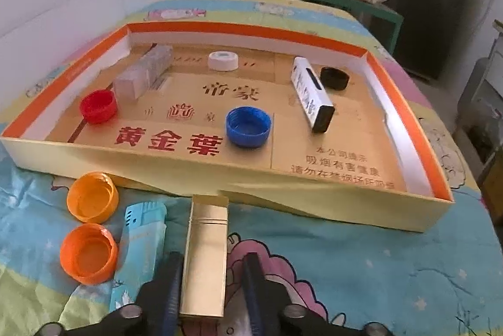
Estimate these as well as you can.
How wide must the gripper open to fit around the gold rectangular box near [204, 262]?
0.02 m
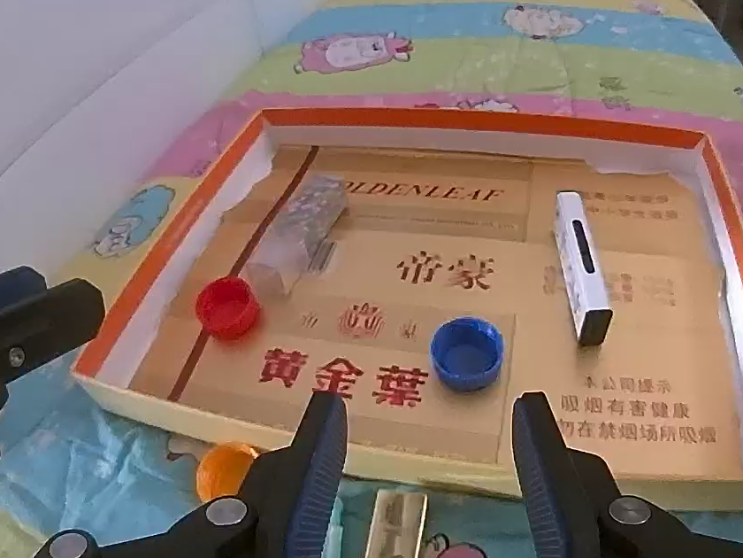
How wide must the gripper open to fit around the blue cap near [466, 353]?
0.03 m
